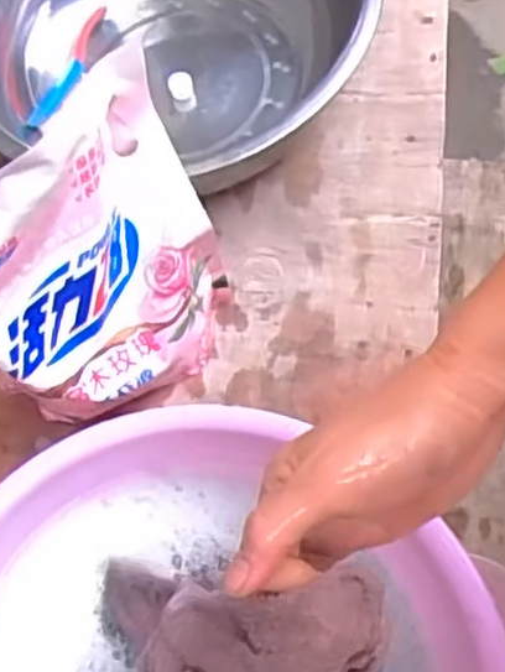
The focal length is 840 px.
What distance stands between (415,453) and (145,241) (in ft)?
1.109

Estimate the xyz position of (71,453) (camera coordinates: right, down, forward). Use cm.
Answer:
(-11.3, 7.4, 51.7)

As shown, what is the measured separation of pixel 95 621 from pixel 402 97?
0.522 meters

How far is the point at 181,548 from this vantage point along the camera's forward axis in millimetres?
546

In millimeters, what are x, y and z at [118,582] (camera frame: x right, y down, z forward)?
(-88, 162, 541)

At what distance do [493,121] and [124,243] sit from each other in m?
1.102

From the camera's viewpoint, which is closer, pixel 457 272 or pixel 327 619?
pixel 327 619

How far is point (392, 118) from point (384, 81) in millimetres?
42

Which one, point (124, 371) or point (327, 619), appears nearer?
point (327, 619)

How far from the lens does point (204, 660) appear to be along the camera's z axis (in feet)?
1.156

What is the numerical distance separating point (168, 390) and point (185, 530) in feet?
0.529

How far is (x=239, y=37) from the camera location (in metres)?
0.862

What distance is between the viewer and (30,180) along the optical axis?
48.3 centimetres

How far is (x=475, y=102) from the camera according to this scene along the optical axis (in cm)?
152.7

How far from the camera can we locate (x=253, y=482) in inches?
22.18

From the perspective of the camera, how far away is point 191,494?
564 millimetres

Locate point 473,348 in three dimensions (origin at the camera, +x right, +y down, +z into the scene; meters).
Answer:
(0.086, 0.005, 0.327)

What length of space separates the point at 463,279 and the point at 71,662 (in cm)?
51.6

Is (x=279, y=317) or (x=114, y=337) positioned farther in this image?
(x=279, y=317)

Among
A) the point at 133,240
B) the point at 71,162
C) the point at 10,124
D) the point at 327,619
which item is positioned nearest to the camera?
the point at 327,619

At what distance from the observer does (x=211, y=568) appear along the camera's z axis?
543 mm

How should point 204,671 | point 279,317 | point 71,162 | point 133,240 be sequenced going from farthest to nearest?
1. point 279,317
2. point 133,240
3. point 71,162
4. point 204,671

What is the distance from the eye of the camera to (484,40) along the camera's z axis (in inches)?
62.53
